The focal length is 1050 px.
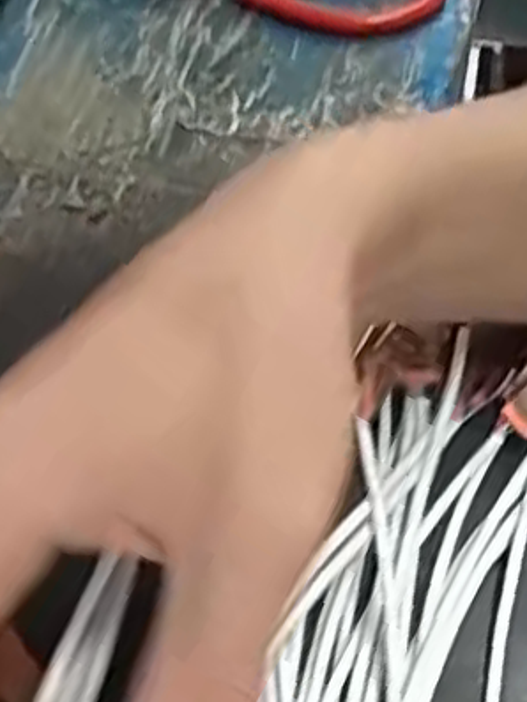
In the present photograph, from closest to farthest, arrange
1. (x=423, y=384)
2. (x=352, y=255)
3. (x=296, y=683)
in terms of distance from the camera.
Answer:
(x=352, y=255) → (x=296, y=683) → (x=423, y=384)

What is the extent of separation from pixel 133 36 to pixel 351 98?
87 millimetres

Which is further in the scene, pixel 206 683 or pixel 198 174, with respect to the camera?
pixel 198 174

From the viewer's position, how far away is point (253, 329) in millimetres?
194

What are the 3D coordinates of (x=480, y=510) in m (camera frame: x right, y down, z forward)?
(0.063, 0.046, 0.301)

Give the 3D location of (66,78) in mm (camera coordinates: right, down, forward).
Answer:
(-73, -99, 406)

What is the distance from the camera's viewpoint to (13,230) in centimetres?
36.6

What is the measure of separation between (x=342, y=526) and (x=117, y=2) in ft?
0.82

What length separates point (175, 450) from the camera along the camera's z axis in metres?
0.18

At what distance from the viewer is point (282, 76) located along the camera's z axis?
1.328ft

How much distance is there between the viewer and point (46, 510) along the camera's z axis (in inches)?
7.06

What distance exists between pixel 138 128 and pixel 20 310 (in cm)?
8.7

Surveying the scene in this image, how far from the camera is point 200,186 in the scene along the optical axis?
0.38m

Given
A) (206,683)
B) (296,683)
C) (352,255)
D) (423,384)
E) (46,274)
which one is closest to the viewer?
(206,683)

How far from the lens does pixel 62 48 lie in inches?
16.34

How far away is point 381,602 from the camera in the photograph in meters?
0.28

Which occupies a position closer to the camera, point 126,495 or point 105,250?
point 126,495

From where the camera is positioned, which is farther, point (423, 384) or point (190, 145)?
point (190, 145)

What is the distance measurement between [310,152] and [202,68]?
0.20m

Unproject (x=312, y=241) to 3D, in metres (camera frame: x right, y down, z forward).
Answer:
(0.009, -0.021, 0.208)

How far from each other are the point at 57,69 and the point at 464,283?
20.4cm

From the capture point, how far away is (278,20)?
0.42 meters

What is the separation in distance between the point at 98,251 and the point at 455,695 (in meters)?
0.19
